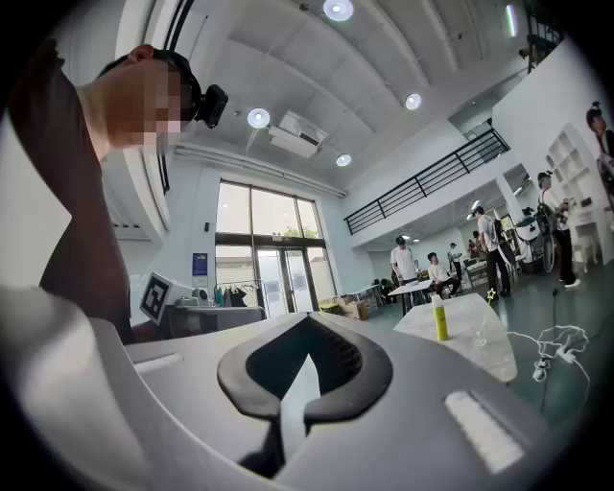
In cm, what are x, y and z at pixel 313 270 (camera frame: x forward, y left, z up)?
(448.0, -11.5, -88.8)

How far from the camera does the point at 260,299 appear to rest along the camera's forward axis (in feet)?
10.19

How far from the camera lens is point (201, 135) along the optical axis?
3115 millimetres

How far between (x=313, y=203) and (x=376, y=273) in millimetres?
4088

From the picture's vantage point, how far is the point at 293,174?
176.71 inches

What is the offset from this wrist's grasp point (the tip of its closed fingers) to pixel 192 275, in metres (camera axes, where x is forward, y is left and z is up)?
(2.182, 2.212, -0.578)

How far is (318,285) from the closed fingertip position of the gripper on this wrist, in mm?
4475

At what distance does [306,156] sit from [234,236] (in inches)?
130.81

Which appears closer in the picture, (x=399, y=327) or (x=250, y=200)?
(x=399, y=327)

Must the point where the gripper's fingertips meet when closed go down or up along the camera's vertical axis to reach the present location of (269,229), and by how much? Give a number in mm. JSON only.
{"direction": "up", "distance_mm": 419}

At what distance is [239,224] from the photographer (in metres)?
3.54

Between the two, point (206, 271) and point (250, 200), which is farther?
point (250, 200)

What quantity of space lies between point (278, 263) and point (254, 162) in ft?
9.53

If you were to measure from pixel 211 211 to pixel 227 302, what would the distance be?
205.5 cm

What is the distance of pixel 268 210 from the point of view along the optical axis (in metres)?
4.27

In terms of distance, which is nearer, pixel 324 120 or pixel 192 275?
pixel 192 275

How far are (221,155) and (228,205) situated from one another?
1353 mm

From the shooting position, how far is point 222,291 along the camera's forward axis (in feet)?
8.25

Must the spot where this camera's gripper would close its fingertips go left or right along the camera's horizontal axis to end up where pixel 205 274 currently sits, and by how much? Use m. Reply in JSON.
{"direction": "left", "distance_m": 2.015}

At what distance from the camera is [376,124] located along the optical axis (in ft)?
13.91

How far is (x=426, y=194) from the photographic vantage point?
355.8 cm

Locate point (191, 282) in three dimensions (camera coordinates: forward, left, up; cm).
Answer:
(223.1, 220.4, -74.7)

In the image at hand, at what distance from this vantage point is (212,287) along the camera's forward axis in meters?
2.46

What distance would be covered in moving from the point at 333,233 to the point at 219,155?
14.226 ft

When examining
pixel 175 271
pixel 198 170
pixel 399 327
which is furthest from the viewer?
pixel 198 170

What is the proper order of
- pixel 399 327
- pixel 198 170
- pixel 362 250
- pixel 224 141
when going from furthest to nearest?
1. pixel 362 250
2. pixel 224 141
3. pixel 198 170
4. pixel 399 327

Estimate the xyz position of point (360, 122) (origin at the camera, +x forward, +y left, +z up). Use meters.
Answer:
(3.993, -1.730, 4.113)
